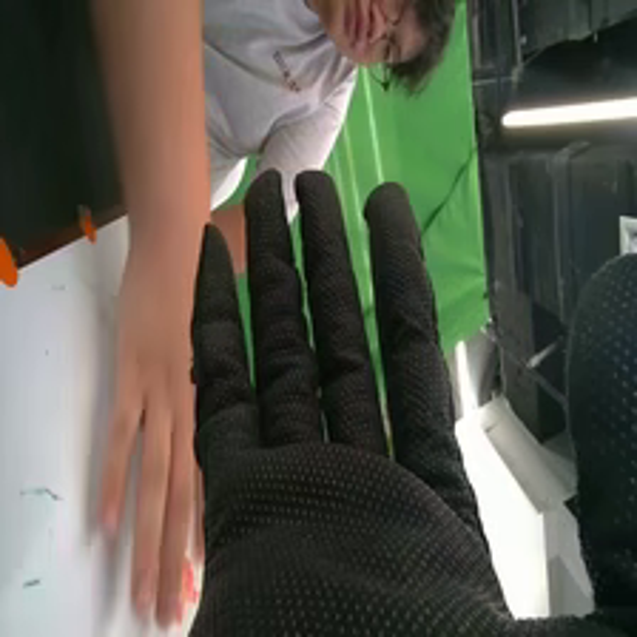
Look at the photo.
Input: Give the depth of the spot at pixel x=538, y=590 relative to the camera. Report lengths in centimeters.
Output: About 260 centimeters.
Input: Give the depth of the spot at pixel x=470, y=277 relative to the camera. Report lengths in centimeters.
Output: About 151 centimeters.
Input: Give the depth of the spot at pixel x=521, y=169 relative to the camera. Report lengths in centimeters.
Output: About 214 centimeters.
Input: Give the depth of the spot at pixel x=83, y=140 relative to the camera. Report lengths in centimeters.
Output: About 27 centimeters.
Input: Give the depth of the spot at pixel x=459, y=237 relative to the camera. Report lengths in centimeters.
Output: About 147 centimeters.
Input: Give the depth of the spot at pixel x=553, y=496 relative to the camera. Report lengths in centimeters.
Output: About 249 centimeters.
